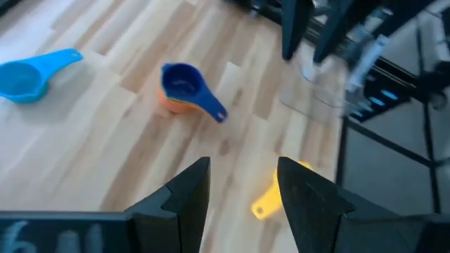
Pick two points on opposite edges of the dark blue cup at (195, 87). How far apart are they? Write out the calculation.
Actual size: about 7.7 cm
Edges: (190, 110), (199, 71)
Apparent size = sqrt((199 - 190)^2 + (110 - 71)^2) = 40 px
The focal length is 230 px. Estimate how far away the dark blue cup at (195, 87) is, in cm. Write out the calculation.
Distance from the camera = focal length * actual size / apparent size = 230 * 7.7 / 40 = 44.3 cm
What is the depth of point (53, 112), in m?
0.38
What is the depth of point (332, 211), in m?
0.06
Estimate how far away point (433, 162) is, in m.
1.89
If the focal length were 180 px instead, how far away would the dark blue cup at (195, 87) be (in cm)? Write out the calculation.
Distance from the camera = focal length * actual size / apparent size = 180 * 7.7 / 40 = 34.6 cm
